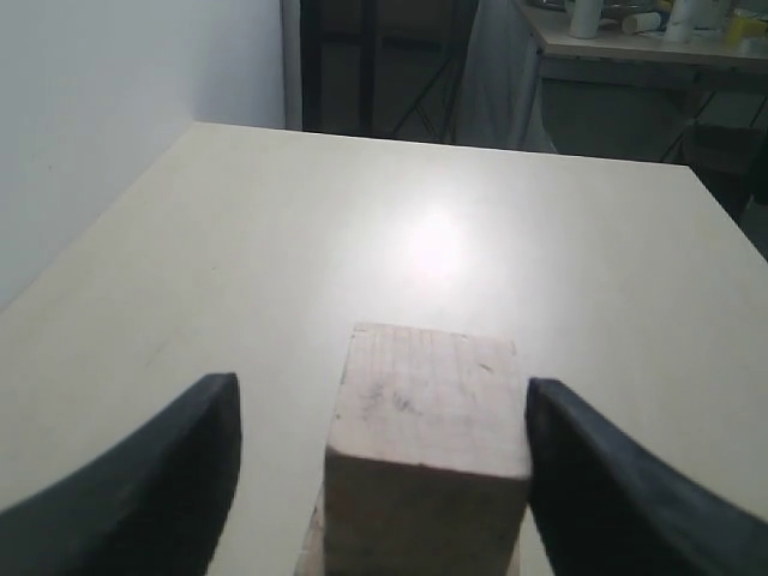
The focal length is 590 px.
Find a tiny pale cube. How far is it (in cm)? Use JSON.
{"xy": [425, 427], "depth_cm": 11.1}
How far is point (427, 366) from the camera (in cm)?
12.5
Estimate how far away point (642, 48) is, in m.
1.431
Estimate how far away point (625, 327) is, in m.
0.515
